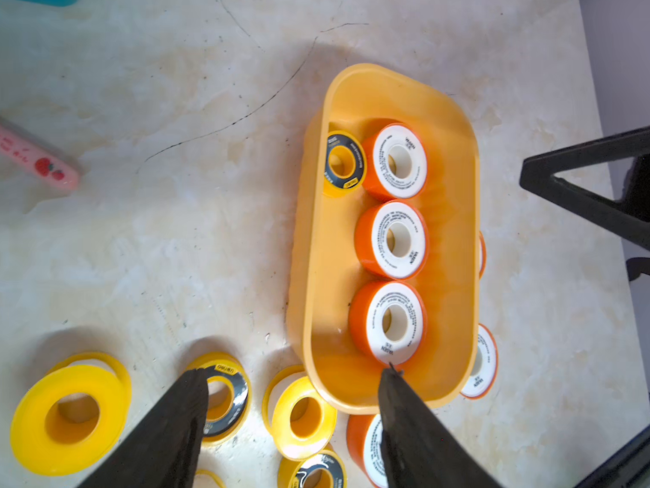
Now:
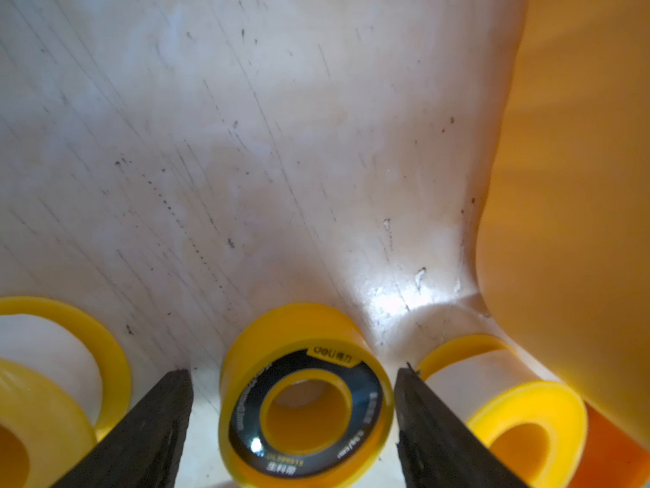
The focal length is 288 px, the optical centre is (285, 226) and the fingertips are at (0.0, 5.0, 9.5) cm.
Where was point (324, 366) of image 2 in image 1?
[222, 374]
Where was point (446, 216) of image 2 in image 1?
[276, 310]
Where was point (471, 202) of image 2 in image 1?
[286, 304]
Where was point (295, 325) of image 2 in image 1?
[211, 358]
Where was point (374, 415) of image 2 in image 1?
[244, 400]
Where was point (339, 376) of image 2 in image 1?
[228, 379]
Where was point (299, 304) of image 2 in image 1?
[213, 352]
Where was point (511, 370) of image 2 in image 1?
[301, 374]
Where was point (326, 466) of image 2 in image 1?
[223, 429]
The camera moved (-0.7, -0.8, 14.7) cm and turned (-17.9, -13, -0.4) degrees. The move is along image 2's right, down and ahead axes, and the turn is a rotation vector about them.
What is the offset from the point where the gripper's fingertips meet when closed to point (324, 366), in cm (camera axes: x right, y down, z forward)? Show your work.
In image 1: (222, 374)
Lens distortion: small, but non-square pixels can throw off triangulation
Depth ≈ 8.2 cm
Right of the camera ≈ 1.1 cm
Down from the camera ≈ 3.7 cm
Offset = (right, down, depth) − fingertips = (1.1, 3.7, 8.2) − (0.0, 5.0, 9.5) = (1.1, -1.3, -1.3) cm
If I closed now, would that point be between the fingertips? maybe
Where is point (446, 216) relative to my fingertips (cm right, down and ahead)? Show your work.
In image 1: (276, 310)
Lens distortion: small
Corrected for the turn = (276, 310) rotated by (17.9, 13, 0.4) degrees = (341, 218)
Parallax in x = 341 − 446 = -105 px
Pixels from centre = 341 − 285 = 56 px
Depth = (focal length × move right − pixels from centre × move ahead) ÷ parallax = (288 × (-0.7) − 56 × 14.7) ÷ (-105) = (-201.6 − 823.2) ÷ (-105) = -1024.8 ÷ (-105) = 9.8 cm
Right of the camera = (x − centre x) × depth ÷ focal length = (446 − 285) × 9.8 ÷ 288 = 5.5 cm
Down from the camera = (y − centre y) × depth ÷ focal length = (216 − 226) × 9.8 ÷ 288 = -0.3 cm
Offset = (right, down, depth) − fingertips = (5.5, -0.3, 9.8) − (0.0, 5.0, 9.5) = (5.5, -5.3, 0.3) cm
If I closed now, would that point be between the fingertips? no
